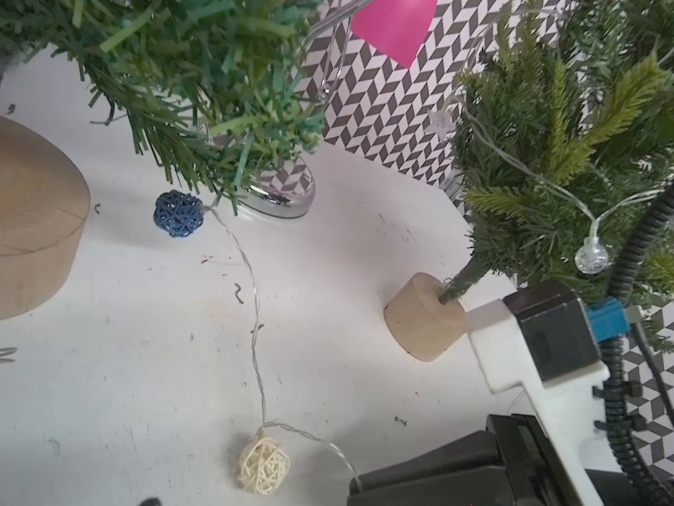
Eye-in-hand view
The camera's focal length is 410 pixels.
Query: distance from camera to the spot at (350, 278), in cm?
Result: 47.6 cm
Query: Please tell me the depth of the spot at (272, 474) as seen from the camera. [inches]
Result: 9.9 in
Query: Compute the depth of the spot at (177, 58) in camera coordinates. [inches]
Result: 5.2 in
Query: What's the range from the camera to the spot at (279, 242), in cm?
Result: 43.5 cm
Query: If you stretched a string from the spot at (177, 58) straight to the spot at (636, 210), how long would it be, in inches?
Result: 11.1 in
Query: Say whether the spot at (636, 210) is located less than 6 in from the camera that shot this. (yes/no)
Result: no
